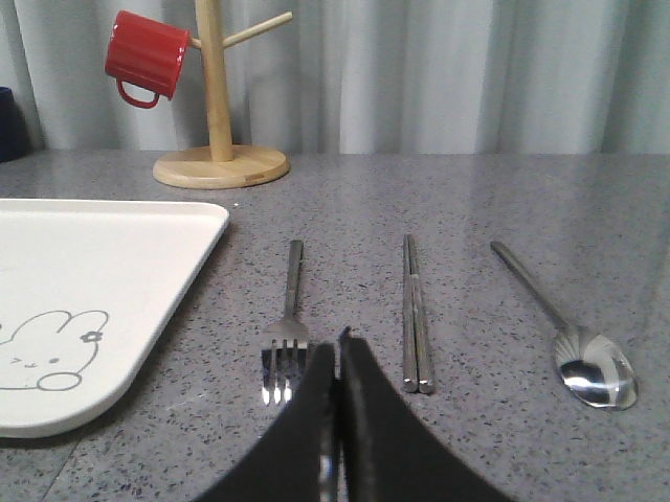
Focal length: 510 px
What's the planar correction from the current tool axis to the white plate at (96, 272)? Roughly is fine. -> left: 17 cm, down: 8 cm
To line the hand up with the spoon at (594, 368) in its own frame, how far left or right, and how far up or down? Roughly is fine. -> right: 12 cm, down: 8 cm
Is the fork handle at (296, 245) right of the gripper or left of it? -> left
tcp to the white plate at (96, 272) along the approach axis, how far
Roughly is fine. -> 23 cm
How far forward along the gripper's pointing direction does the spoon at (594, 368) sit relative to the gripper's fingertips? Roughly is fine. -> 12 cm
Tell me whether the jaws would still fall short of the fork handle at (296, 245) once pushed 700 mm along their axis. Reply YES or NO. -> NO
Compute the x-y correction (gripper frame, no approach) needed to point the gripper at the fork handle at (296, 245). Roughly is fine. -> left: 3 cm, down: 7 cm
